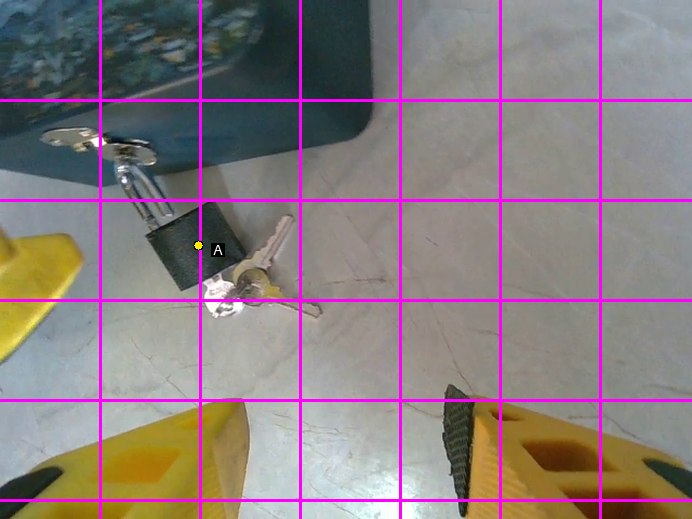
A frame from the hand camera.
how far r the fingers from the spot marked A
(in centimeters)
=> 11.1 cm
